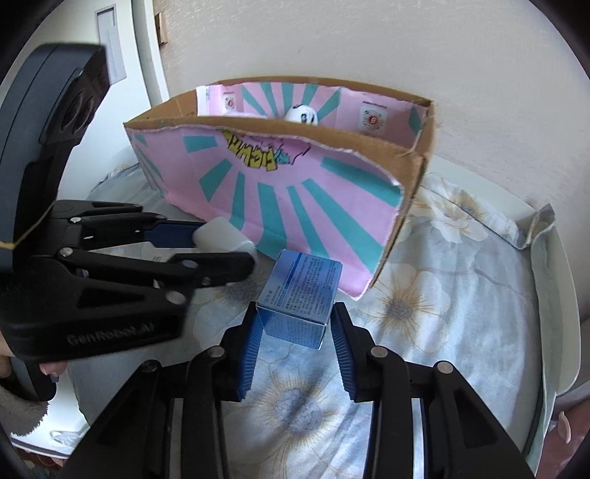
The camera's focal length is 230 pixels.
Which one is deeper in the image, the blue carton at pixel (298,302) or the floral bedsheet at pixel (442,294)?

floral bedsheet

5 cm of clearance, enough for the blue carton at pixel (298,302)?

Yes

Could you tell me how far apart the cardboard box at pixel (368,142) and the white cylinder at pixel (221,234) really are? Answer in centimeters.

9.7

